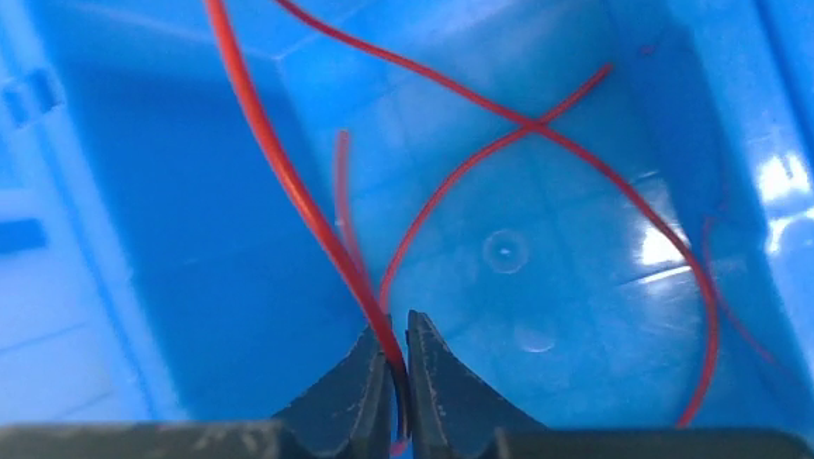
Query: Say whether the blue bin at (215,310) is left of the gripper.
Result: Yes
